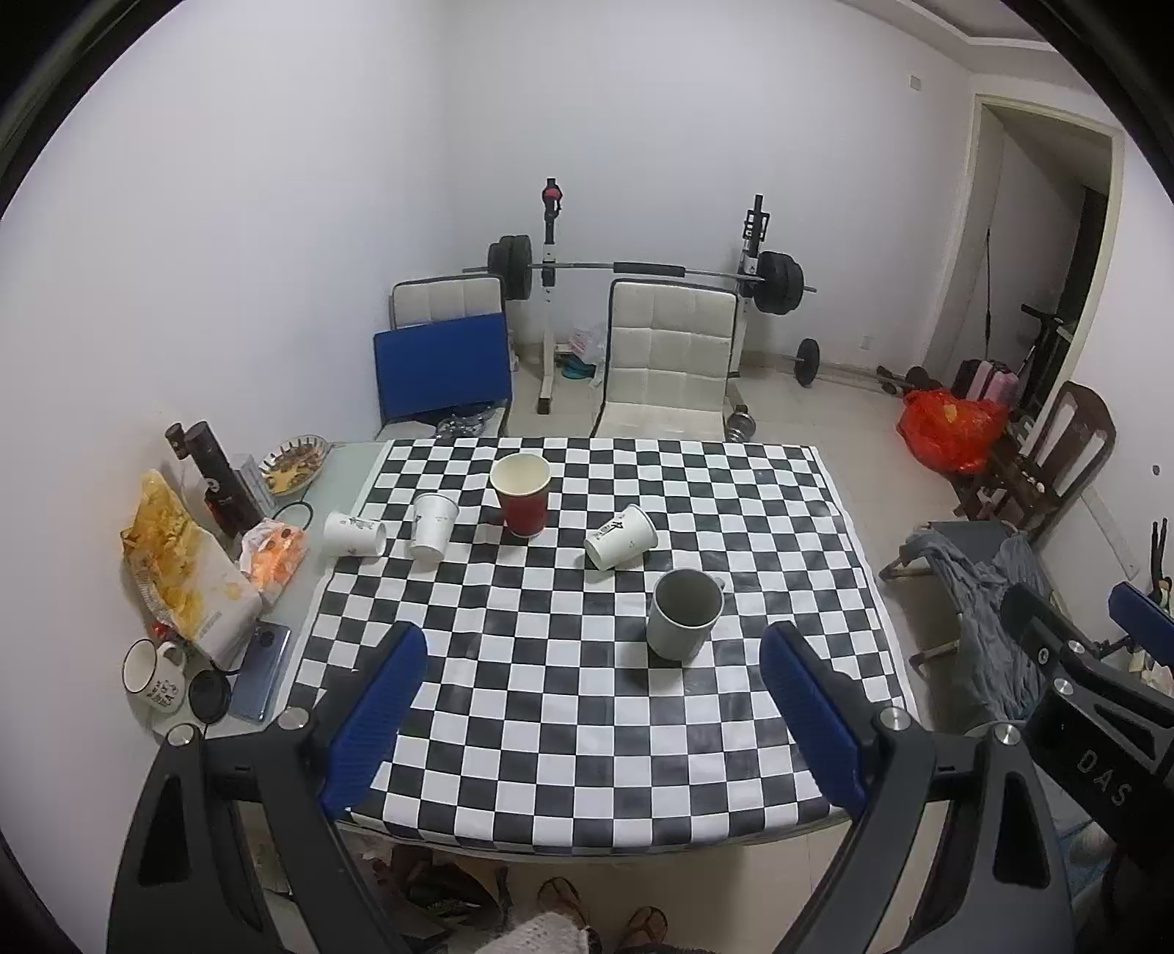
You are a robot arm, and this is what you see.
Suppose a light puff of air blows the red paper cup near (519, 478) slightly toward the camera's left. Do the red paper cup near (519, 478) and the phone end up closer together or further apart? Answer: closer together
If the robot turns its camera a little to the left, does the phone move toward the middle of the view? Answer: yes
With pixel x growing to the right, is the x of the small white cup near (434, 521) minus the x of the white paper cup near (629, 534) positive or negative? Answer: negative
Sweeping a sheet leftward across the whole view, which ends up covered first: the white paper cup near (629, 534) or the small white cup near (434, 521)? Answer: the white paper cup
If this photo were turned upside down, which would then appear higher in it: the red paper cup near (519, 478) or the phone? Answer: the phone
